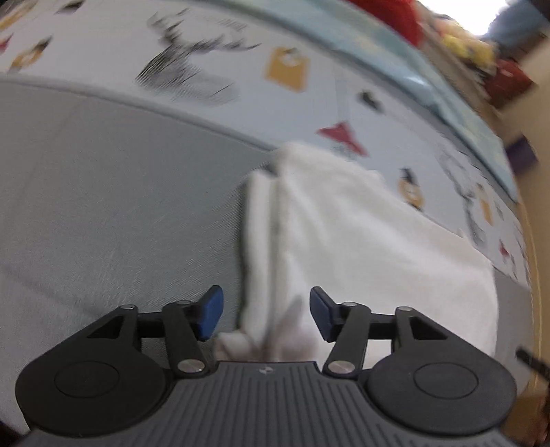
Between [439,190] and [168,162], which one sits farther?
[439,190]

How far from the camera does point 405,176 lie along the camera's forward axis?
1.226 ft

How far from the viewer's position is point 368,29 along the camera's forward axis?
1.670 ft

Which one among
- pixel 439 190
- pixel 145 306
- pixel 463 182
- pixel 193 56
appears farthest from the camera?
pixel 463 182

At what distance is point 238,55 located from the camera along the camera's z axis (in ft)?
1.040

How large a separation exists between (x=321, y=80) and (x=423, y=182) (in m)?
0.255

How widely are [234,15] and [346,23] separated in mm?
335

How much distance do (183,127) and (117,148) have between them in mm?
73

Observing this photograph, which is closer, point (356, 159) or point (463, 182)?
point (356, 159)

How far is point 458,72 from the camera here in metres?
0.903

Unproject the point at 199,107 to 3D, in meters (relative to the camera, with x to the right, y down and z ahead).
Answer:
(-0.077, -0.139, 0.258)

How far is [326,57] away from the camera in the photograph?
1.382ft

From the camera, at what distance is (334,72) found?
40.9 centimetres

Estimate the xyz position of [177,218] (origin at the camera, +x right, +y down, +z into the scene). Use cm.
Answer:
(-7.8, -1.1, 21.0)

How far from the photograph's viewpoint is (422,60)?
56.7 centimetres

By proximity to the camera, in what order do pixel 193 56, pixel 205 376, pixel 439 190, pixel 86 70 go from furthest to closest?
pixel 439 190, pixel 193 56, pixel 86 70, pixel 205 376

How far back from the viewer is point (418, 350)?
6.1 centimetres

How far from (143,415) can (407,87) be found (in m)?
0.742

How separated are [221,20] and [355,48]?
12.71 inches

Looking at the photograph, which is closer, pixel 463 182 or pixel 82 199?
pixel 82 199

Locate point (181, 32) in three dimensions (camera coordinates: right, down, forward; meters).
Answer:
(-0.136, -0.312, 0.294)

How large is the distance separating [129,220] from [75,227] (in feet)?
0.166

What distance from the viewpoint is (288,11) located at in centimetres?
41.5
